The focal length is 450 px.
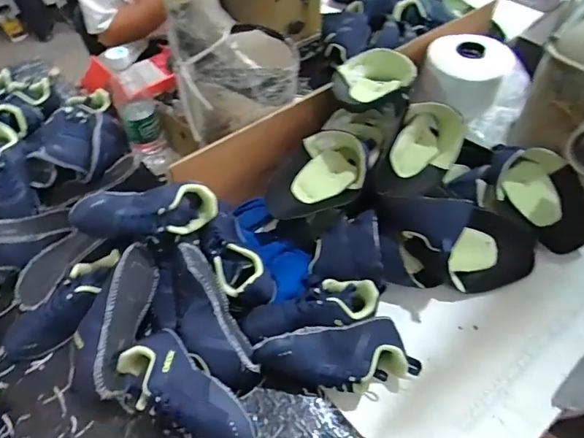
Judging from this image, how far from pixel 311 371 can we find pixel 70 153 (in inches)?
19.74

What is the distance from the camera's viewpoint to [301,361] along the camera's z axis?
22.39 inches

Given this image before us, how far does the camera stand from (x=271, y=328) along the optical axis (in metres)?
0.593

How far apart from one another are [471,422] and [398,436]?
99 mm

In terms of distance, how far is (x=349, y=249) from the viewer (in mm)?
648

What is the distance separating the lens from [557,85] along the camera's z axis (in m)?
0.725

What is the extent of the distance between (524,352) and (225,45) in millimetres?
603

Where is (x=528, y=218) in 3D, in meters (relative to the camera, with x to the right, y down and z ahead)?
(0.391, -0.001, 0.771)

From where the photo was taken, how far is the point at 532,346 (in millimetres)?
660

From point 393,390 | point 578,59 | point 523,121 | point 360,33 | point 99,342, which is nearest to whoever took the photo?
point 99,342

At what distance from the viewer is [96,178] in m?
0.763

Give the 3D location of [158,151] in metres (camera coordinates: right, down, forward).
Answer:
(-0.268, -0.135, 0.886)

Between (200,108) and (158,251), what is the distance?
0.751 ft

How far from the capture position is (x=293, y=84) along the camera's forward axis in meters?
0.779

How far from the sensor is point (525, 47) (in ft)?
3.408

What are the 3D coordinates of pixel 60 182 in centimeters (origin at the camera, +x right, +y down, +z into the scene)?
(-41.4, -6.6, 78.2)

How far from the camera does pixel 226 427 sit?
0.499 metres

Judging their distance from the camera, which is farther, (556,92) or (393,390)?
(556,92)

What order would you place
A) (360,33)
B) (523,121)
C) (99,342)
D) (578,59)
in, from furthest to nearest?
(360,33) → (523,121) → (578,59) → (99,342)

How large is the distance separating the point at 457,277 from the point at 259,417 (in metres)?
0.367

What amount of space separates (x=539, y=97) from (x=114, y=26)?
1047mm

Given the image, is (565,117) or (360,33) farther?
(360,33)

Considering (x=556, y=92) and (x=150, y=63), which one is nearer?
(x=556, y=92)
